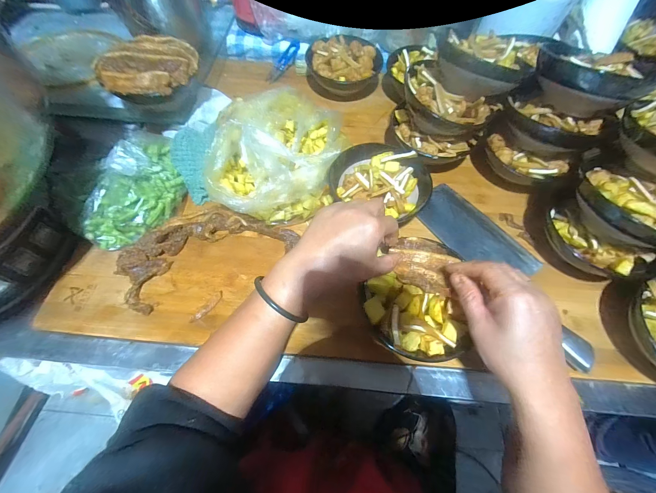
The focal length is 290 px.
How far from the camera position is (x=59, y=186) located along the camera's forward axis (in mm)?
372

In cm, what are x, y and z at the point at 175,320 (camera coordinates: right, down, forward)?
(-17.6, 8.5, 33.0)

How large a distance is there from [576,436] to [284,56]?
0.68 meters

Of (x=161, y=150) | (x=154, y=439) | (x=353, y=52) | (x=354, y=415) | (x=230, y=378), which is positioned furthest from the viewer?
(x=354, y=415)

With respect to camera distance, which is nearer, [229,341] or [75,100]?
[229,341]

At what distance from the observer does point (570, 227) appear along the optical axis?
34.3 cm

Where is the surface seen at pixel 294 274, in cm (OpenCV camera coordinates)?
(-2.8, 2.3, 24.2)

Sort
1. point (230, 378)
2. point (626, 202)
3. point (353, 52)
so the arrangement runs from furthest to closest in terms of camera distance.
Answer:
point (353, 52)
point (626, 202)
point (230, 378)

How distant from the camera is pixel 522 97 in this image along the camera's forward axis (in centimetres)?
40.5

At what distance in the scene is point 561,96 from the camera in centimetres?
36.1

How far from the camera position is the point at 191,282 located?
35.3cm

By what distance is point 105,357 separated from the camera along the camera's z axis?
1.067ft

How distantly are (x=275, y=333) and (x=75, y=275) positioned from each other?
284mm

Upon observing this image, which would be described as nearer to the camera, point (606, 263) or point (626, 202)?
point (626, 202)

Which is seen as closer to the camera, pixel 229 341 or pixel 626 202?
pixel 229 341

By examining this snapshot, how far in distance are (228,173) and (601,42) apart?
2.633 feet

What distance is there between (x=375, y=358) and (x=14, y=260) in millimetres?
417

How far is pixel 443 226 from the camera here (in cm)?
39.7

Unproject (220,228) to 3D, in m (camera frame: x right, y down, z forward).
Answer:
(-0.144, -0.024, 0.384)

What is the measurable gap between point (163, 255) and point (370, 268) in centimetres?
27.6

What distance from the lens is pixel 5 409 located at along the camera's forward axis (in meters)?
0.75

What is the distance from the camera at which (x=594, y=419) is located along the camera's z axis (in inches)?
33.60

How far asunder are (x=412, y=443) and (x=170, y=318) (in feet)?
1.51
